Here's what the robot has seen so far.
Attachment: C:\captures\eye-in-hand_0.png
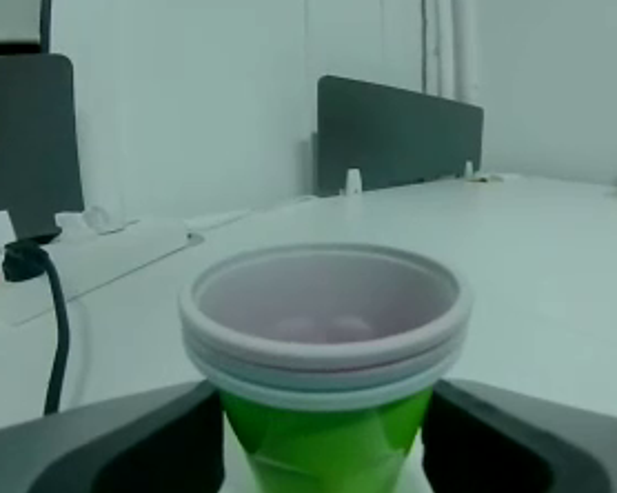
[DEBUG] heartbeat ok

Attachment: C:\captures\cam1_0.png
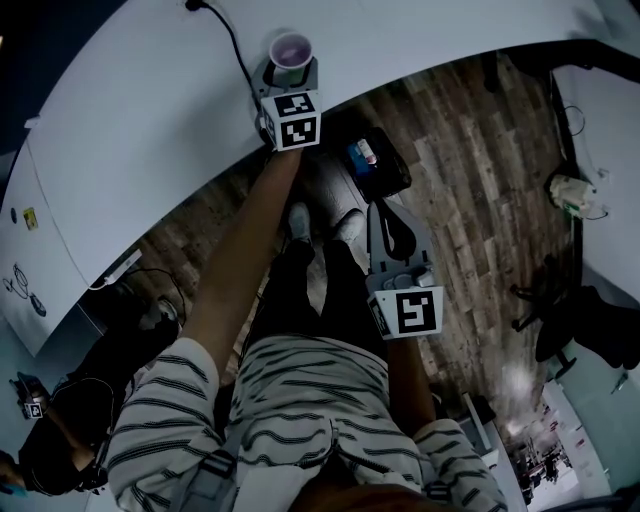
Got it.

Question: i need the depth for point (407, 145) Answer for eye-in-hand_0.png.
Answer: Roughly 832 mm from the viewpoint.

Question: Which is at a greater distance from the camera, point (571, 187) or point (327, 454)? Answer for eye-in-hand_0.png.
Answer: Point (571, 187) lies farther out.

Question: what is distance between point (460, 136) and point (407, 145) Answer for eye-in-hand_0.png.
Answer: I'd say 310 mm.

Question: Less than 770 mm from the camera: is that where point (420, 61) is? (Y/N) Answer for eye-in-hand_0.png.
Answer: N

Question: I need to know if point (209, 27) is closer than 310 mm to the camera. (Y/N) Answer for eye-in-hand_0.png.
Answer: N

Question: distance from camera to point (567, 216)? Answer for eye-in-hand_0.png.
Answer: It's about 510 mm away.

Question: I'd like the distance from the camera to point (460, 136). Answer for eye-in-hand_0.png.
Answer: About 1004 mm from the camera.

